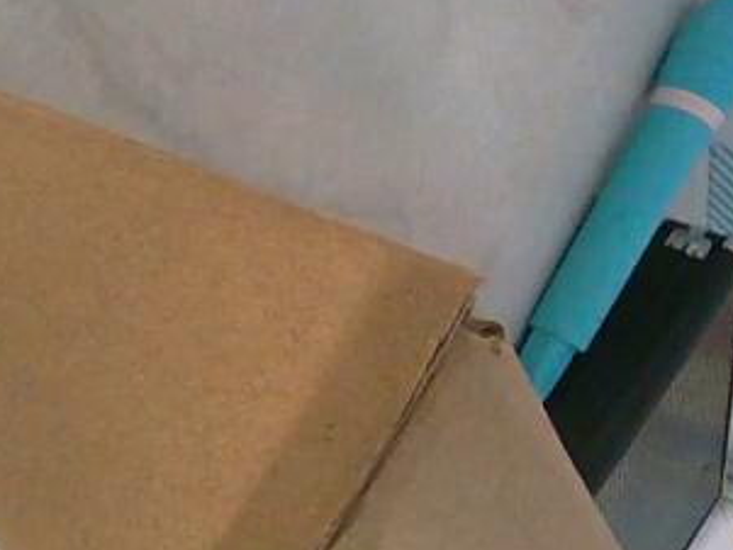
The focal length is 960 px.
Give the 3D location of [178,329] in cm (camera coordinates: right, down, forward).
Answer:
(-2.1, 0.6, 10.5)

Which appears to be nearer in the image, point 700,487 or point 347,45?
point 347,45

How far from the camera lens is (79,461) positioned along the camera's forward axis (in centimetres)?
10.4

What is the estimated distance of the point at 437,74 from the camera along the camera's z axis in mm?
375

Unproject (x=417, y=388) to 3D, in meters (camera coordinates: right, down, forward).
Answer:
(0.005, 0.011, 0.096)

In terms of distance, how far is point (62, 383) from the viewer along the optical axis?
0.356 feet

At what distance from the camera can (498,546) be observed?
0.451 ft

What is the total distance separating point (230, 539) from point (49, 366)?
0.03m

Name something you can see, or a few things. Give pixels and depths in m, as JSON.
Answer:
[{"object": "pen", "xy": [648, 191], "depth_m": 0.521}, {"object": "box", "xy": [74, 373], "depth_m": 0.108}, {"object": "case", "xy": [661, 400], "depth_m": 0.533}]

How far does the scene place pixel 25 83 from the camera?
8.93 inches

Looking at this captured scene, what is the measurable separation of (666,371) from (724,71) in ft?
0.51

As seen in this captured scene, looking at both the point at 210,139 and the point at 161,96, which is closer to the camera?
the point at 161,96

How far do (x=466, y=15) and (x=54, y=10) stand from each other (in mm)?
189

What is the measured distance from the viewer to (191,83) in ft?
0.90

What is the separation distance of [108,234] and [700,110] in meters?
0.46

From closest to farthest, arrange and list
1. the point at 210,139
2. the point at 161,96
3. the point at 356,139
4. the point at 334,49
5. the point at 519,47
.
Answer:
1. the point at 161,96
2. the point at 210,139
3. the point at 334,49
4. the point at 356,139
5. the point at 519,47

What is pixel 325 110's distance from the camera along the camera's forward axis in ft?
1.07

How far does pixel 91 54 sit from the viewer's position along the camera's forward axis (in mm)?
240
